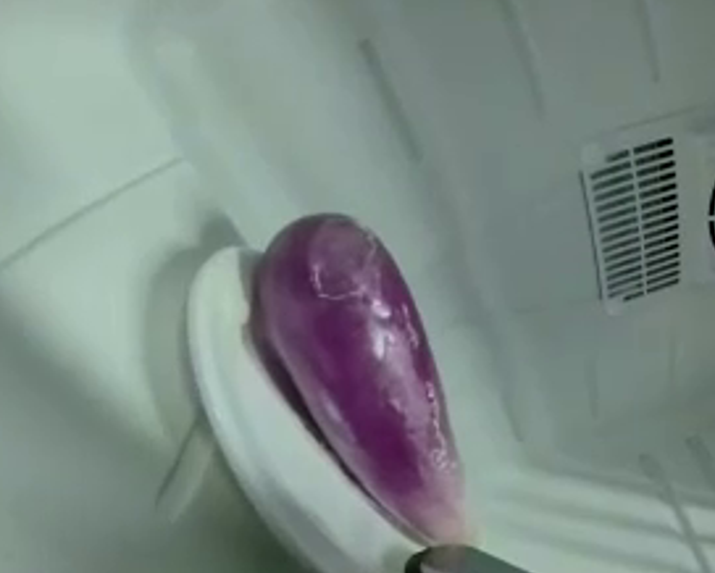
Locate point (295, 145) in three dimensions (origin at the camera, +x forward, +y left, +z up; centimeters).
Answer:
(18.3, 2.8, 6.4)

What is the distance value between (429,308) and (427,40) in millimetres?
132

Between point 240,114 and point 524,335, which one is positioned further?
point 524,335

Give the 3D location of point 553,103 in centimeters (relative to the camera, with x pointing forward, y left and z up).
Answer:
(17.0, -8.6, 8.7)

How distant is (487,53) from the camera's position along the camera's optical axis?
164 millimetres

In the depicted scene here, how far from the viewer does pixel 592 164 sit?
179 millimetres

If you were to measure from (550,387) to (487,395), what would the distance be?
4.4 cm

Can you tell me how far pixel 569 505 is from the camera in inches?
9.21

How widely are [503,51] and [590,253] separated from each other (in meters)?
0.110

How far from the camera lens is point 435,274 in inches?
8.41

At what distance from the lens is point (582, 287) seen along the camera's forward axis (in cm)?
20.9

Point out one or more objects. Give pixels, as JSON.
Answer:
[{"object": "eggplant", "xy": [358, 371]}, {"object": "white plate", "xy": [253, 435]}]

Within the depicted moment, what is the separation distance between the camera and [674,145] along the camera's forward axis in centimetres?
16.7

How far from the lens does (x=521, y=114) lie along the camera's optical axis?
6.85 inches

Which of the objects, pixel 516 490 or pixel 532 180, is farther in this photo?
pixel 516 490

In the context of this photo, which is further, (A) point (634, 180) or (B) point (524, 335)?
(B) point (524, 335)

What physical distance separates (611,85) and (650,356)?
168mm

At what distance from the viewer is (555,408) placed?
0.820 feet
